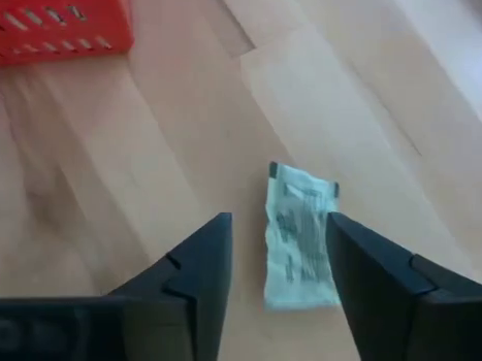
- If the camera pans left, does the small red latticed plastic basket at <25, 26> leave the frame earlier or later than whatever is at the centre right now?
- later
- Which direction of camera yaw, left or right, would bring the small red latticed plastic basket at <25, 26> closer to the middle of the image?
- left
